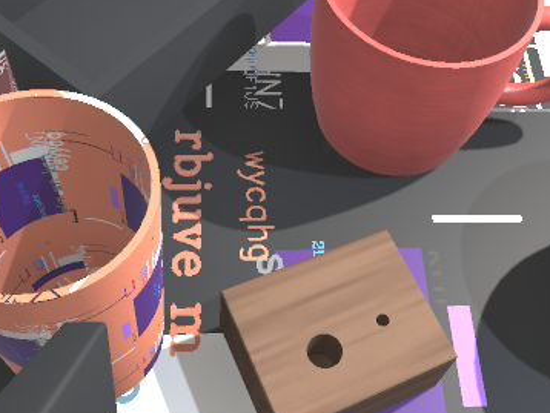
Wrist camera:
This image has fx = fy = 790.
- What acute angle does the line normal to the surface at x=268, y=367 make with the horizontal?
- 90 degrees
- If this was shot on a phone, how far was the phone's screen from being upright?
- 60 degrees
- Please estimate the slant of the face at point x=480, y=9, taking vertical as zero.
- 4 degrees
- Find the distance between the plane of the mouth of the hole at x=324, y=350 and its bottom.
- 2 cm
